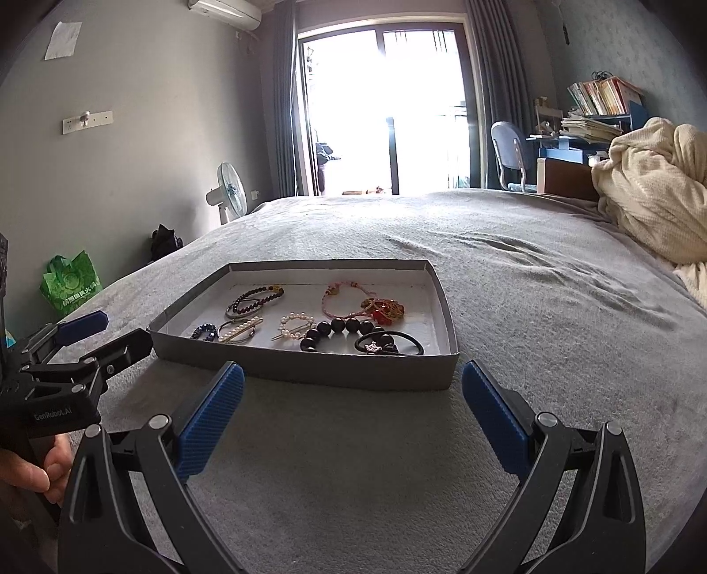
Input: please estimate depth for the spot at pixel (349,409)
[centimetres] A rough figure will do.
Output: It's about 18 centimetres away.
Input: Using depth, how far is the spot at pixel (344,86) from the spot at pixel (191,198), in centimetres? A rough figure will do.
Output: About 200 centimetres apart.
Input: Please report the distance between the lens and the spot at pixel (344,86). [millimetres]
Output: 2321 millimetres, roughly.
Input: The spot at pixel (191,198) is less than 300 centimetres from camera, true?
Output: yes
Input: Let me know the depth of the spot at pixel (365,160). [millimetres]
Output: I'd say 2735 millimetres.
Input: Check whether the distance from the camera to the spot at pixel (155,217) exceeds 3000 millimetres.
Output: no
